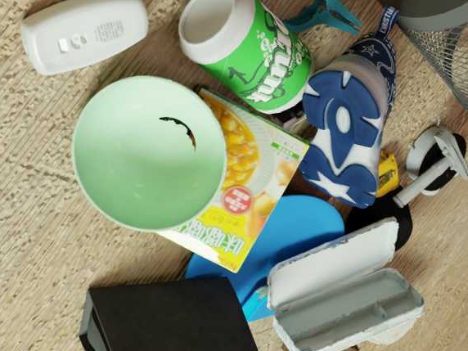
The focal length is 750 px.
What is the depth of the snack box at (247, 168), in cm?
82.0
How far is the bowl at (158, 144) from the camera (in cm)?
74.4
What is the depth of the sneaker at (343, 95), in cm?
86.0
